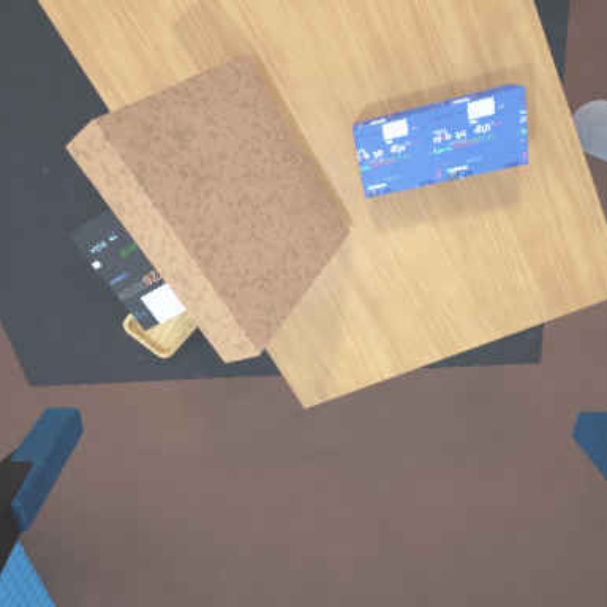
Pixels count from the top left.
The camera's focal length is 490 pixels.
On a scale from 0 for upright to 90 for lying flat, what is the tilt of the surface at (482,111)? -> 90 deg
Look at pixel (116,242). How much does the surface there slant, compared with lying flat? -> 0 deg
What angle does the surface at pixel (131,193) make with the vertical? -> 69 deg
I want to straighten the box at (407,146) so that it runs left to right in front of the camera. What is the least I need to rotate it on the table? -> 13 deg
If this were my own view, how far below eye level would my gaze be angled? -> 63 deg
